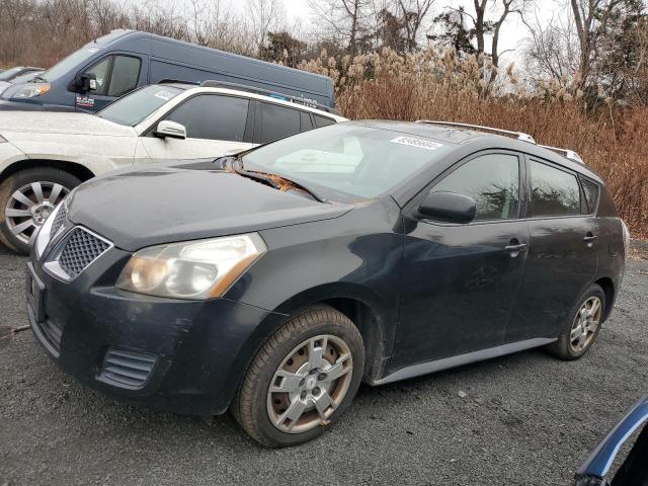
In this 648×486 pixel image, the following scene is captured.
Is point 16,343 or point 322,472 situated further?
point 16,343

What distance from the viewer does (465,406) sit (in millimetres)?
3439

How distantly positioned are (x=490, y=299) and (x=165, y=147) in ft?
11.7

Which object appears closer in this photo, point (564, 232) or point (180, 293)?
point (180, 293)

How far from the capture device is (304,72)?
1009cm

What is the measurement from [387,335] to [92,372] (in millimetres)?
1418

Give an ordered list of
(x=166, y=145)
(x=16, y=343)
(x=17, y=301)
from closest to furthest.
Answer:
(x=16, y=343), (x=17, y=301), (x=166, y=145)

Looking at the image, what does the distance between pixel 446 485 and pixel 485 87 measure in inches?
379

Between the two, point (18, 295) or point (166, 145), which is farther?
point (166, 145)

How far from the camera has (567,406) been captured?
3.71 metres

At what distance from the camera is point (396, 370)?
3.13 metres

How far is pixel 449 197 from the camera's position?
2.98 m

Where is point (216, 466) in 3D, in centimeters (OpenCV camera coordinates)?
(-48, 99, 255)

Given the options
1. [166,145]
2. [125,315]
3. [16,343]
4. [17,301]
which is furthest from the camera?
[166,145]

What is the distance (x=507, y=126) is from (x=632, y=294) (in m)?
4.84

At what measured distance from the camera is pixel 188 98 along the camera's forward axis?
597 cm

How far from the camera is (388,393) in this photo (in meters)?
3.44

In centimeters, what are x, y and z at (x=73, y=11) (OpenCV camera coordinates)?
(-1145, -1057, 2636)

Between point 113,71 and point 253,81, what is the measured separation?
7.24 ft

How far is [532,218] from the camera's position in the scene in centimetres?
370

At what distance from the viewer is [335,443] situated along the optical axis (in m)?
2.85

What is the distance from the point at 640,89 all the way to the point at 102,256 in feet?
53.4

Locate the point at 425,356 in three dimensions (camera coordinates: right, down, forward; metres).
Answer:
(0.57, 0.64, 3.25)
